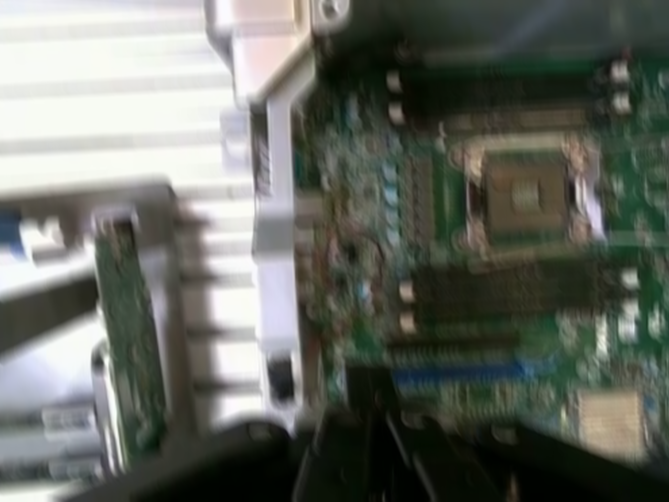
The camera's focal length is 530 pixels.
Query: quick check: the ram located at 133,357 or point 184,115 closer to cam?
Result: It looks like the ram located at 133,357 is nearer.
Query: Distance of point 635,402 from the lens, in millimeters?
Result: Around 371mm.
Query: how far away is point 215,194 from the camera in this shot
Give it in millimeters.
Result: It's roughly 377mm from the lens.
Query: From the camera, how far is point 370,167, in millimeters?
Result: Depth: 358mm.
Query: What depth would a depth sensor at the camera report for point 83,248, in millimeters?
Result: 371mm from the camera.
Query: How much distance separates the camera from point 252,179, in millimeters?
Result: It's about 376mm away.
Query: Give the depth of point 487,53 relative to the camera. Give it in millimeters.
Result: About 343mm from the camera.
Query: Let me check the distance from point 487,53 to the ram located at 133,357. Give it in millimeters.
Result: Looks like 295mm.
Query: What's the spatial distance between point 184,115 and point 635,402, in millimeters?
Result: I get 373mm.
